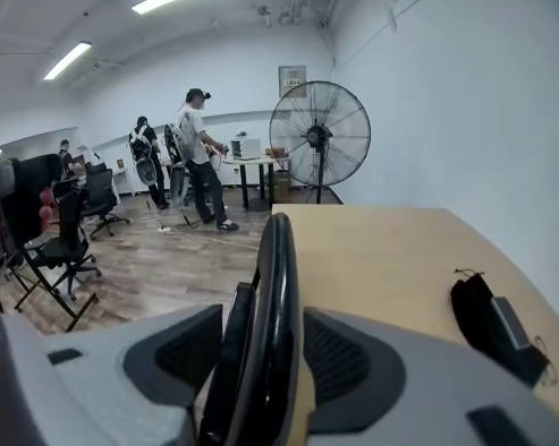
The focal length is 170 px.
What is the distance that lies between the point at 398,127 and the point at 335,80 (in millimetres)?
1985

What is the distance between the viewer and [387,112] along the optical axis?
132.3 cm

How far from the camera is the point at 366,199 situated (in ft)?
6.261

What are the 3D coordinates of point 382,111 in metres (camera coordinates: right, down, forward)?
(1.021, -1.081, 1.386)

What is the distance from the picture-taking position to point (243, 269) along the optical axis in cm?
147.7

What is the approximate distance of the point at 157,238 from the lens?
6.169 ft

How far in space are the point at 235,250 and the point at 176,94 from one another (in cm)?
315.9

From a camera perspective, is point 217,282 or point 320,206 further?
point 217,282

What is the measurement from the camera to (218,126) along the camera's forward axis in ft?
9.446

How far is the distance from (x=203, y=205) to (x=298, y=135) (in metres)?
1.497

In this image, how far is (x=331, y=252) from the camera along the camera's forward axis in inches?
20.07

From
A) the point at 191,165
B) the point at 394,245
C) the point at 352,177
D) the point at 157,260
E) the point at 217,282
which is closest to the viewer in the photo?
the point at 394,245

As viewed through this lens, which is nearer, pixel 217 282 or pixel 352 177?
pixel 217 282

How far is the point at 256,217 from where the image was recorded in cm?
234.9

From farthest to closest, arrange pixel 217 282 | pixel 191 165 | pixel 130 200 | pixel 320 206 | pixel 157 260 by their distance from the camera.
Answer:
pixel 130 200, pixel 191 165, pixel 157 260, pixel 217 282, pixel 320 206

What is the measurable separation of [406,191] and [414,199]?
117 mm

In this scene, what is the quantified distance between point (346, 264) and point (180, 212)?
2779 mm

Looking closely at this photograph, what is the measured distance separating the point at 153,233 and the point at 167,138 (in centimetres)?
126.5

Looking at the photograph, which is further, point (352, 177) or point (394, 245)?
point (352, 177)

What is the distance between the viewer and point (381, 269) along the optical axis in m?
0.439

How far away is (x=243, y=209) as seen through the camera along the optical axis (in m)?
2.581

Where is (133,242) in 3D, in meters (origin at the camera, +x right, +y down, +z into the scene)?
(-1.903, 0.256, 1.774)

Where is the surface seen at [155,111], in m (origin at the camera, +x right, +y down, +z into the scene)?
(-2.388, -2.248, 2.528)
